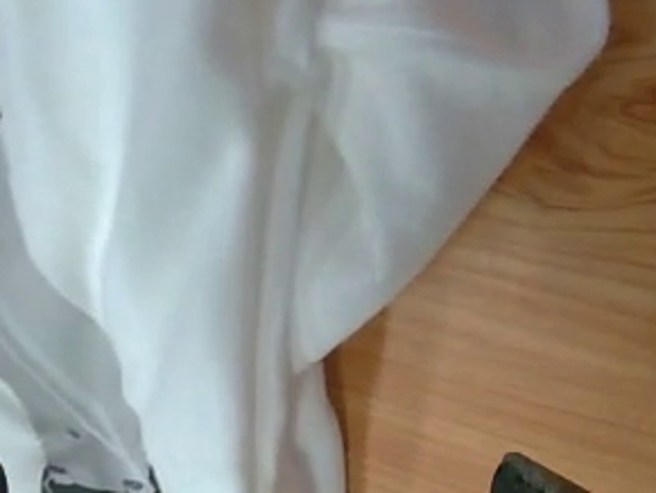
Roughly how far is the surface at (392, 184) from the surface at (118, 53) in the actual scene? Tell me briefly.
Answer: Close to 5.6 cm.
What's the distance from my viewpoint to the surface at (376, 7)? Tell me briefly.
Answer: Looks like 14.7 cm.
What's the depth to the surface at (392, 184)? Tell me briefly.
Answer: That's 15.6 cm.
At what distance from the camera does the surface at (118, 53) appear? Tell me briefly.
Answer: Roughly 16.4 cm from the viewpoint.
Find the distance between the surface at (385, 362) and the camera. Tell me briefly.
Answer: Maybe 20.3 cm.
